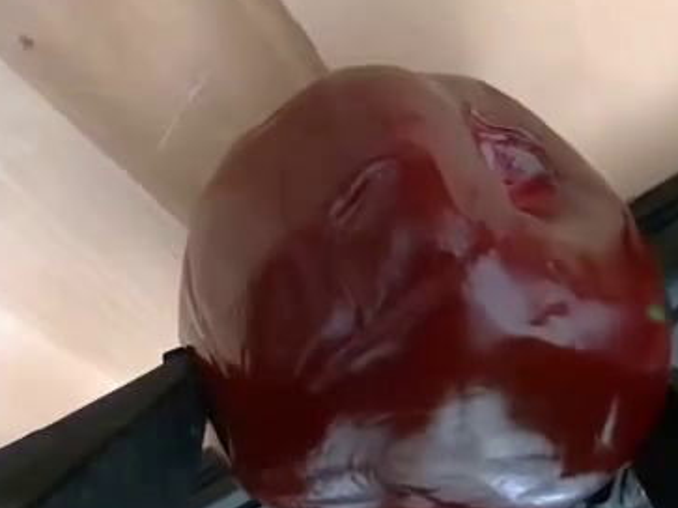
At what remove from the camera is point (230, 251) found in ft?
0.307

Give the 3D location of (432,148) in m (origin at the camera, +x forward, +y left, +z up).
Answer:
(0.081, -0.012, 0.014)

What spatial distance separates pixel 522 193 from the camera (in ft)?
0.275

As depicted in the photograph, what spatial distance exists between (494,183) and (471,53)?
0.054m

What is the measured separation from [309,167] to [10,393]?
0.384 ft

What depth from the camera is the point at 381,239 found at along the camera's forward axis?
0.078 metres

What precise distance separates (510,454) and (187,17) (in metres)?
0.090

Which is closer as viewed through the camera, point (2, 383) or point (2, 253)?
point (2, 253)

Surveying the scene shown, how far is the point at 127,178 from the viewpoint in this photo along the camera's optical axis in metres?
0.126

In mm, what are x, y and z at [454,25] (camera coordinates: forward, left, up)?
(119, -23, 45)

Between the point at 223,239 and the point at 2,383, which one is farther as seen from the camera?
the point at 2,383

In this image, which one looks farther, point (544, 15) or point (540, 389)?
point (544, 15)

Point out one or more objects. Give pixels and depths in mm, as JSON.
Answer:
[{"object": "glossy red fruit", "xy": [423, 305], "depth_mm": 75}]

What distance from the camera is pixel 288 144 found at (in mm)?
92

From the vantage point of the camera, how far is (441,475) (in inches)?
3.20

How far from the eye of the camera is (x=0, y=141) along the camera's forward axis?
11.6cm

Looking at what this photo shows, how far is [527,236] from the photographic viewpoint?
0.257 feet

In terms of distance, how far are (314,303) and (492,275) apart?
24 mm
